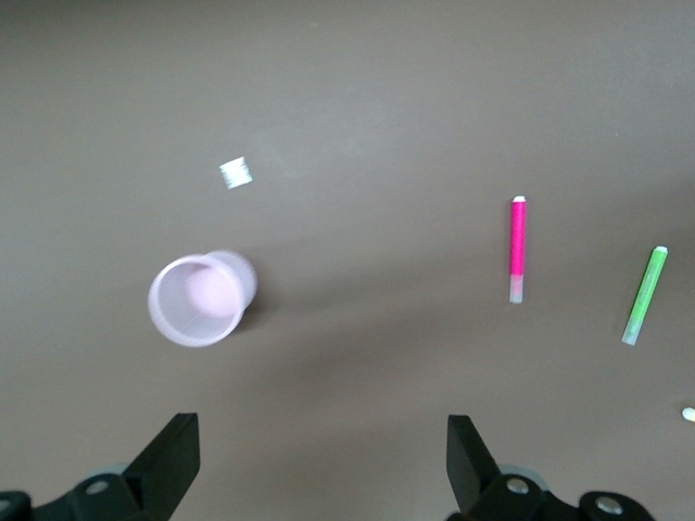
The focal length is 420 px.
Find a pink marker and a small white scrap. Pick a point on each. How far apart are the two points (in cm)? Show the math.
Pink marker: at (519, 201), depth ≈ 50.9 cm
Small white scrap: at (235, 170), depth ≈ 49.4 cm
Difference in the image plane ≈ 34.3 cm
Depth difference = 50.9 - 49.4 = 1.5 cm
Distance = √(difference in the image plane² + depth difference²) = √(34.3² + 1.5²) = 34.3 cm
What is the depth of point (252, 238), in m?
0.507
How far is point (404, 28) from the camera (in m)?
0.480
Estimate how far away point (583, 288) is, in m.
0.538
